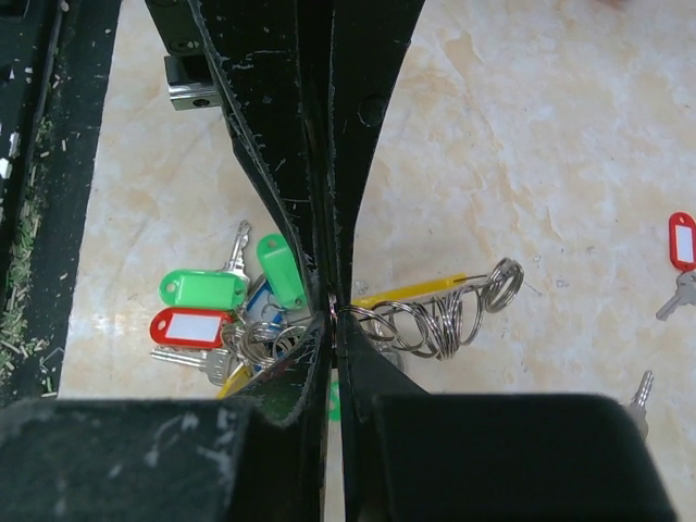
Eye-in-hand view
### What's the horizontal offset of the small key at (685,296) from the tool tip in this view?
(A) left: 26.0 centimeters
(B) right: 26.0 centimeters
(B) right: 26.0 centimeters

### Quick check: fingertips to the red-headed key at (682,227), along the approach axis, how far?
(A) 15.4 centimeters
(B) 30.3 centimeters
(A) 15.4 centimeters

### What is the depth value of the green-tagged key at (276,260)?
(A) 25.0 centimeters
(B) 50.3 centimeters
(A) 25.0 centimeters

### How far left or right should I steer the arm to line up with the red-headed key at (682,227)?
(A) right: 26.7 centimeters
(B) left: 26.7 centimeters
(A) right: 26.7 centimeters

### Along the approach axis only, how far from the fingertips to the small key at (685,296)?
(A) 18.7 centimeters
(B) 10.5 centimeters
(B) 10.5 centimeters

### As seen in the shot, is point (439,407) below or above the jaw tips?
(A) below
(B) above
(A) below

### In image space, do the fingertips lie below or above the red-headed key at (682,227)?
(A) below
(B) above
(A) below

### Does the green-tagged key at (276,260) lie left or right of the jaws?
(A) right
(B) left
(B) left

